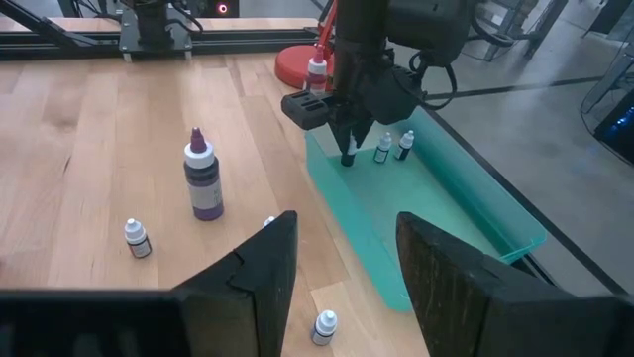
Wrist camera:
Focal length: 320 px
When the white-capped bottle @ <137, 239> and the teal tray @ <437, 184> are compared, the object closer to the robot's fingertips is the white-capped bottle.
between the purple bottle @ <201, 162> and the small whitish bottle @ <381, 152>, the one closer to the fingertips is the purple bottle.
